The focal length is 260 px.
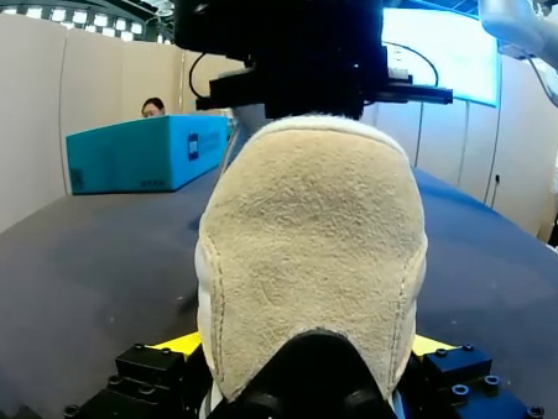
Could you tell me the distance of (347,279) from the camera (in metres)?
0.072

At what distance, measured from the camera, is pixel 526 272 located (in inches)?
7.46

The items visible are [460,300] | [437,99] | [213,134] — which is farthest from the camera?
[213,134]

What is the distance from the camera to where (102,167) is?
45.0cm

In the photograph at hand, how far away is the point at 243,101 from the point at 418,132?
88.24 inches

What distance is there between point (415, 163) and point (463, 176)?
1.693 ft

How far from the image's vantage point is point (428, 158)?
195.5 centimetres

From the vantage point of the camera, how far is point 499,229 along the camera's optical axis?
311mm

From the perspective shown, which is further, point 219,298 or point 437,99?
point 437,99

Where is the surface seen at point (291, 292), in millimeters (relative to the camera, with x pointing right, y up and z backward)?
(3, -24, -72)

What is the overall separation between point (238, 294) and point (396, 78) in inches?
4.60

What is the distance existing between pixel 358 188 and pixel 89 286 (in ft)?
0.756

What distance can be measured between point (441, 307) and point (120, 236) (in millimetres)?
339

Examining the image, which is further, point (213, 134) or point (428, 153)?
point (428, 153)

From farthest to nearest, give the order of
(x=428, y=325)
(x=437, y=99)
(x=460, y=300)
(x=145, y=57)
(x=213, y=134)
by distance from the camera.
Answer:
(x=145, y=57) > (x=213, y=134) > (x=460, y=300) > (x=428, y=325) > (x=437, y=99)

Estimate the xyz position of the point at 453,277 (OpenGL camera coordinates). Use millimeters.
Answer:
(161, -61, -198)

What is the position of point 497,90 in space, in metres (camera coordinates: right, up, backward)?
(1.350, 0.815, -1.099)

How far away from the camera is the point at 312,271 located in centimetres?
7.3

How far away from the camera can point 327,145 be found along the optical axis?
0.075 m

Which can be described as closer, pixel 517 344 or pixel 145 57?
pixel 517 344

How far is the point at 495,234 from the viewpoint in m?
0.294

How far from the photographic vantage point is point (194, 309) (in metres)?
0.166

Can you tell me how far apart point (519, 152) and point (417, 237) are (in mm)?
2728
